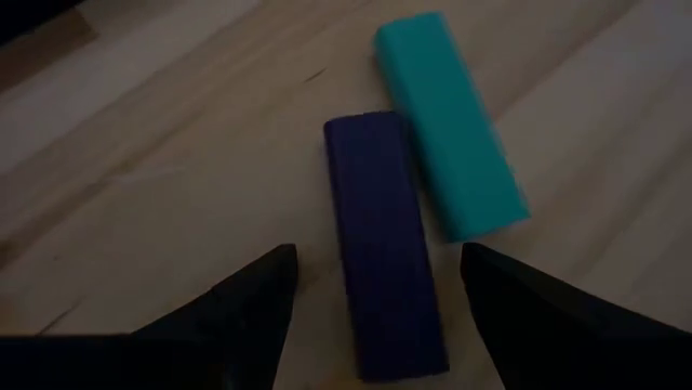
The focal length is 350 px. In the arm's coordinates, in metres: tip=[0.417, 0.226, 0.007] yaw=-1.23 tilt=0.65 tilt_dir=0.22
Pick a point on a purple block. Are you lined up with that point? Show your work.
Purple block: pixel (384, 245)
Where the gripper would land, going straight down: (380, 259)
Offset right in the picture ~ -0.001 m
Offset up in the picture ~ 0.003 m
Picture right, in the arm's axes = (cos(yaw), sin(yaw)) = (cos(-1.23), sin(-1.23)) = (0.334, -0.942)
Picture up, in the arm's axes = (-sin(yaw), cos(yaw)) = (0.942, 0.334)
Move = offset right * picture right + offset up * picture up = -0.001 * (0.334, -0.942) + 0.003 * (0.942, 0.334) = (0.002, 0.002) m
New position = tip + move = (0.417, 0.226) + (0.002, 0.002) = (0.419, 0.228) m
Length of the move = sqrt(0.002**2 + 0.002**2) = 0.003 m
Lined up (within 0.02 m)? 0.003 < 0.02, so yes
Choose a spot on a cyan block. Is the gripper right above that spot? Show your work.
Cyan block: pixel (449, 125)
Where the gripper would land, going straight down: (380, 259)
Offset right in the picture ~ 0.019 m
Offset up in the picture ~ 0.039 m
Picture right, in the arm's axes = (cos(yaw), sin(yaw)) = (cos(-1.23), sin(-1.23)) = (0.334, -0.942)
Picture up, in the arm's axes = (-sin(yaw), cos(yaw)) = (0.942, 0.334)
Move = offset right * picture right + offset up * picture up = 0.019 * (0.334, -0.942) + 0.039 * (0.942, 0.334) = (0.043, -0.005) m
New position = tip + move = (0.417, 0.226) + (0.043, -0.005) = (0.460, 0.221) m
Length of the move = sqrt(0.043**2 + (-0.005)**2) = 0.043 m
Lined up (within 0.02 m)? 0.043 >= 0.02, so no
